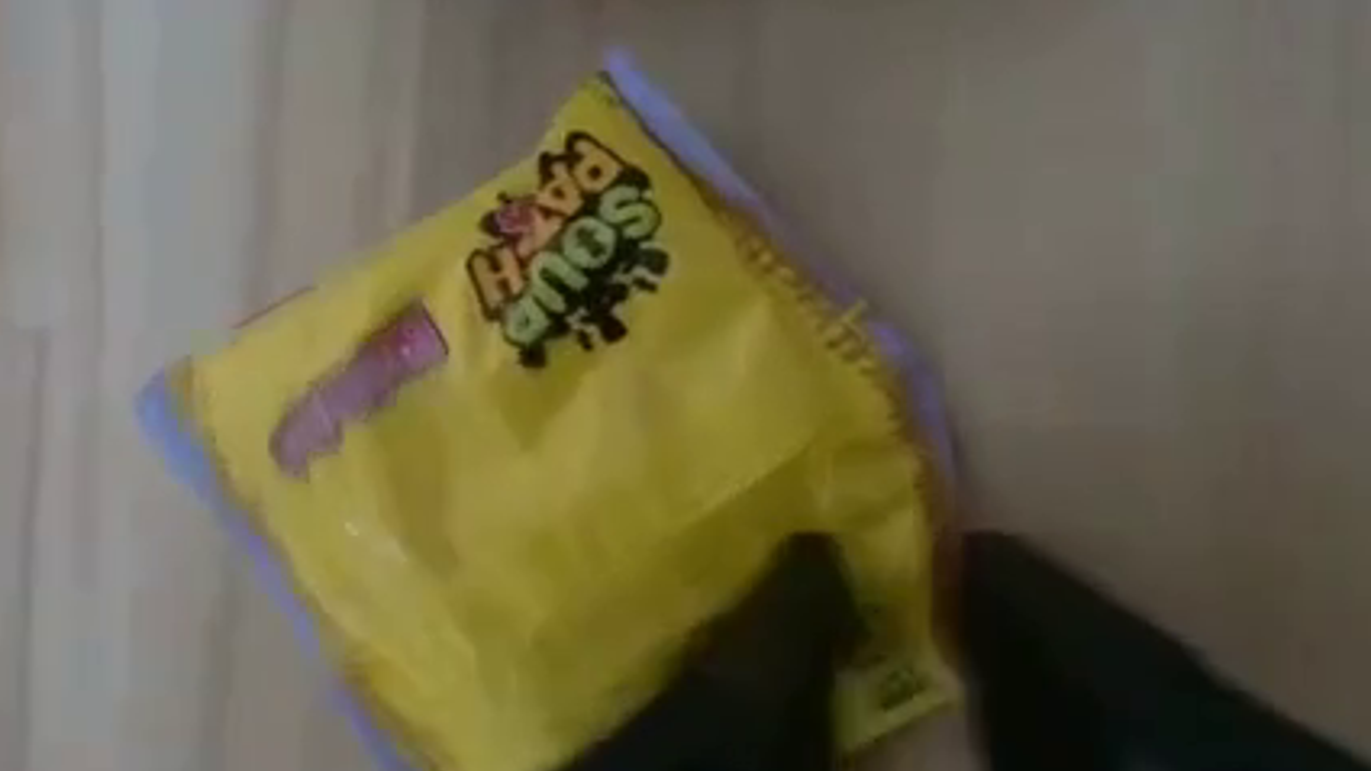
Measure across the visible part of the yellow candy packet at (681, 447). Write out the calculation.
Physical size ≈ 6.3 cm
Edge pixels: (349, 681), (869, 316)
Size in the image = √((869 - 349)² + (681 - 316)²) = 635 px
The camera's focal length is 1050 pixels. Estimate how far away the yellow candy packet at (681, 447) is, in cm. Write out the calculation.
Distance = focal length · physical size / size in the image = 1050 · 6.3 / 635 = 10.4 cm
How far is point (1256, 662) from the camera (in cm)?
9.6
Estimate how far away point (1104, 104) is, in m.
0.100
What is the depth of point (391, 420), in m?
0.099
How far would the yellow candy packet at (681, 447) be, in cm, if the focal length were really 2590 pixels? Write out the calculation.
Distance = focal length · physical size / size in the image = 2590 · 6.3 / 635 = 25.7 cm
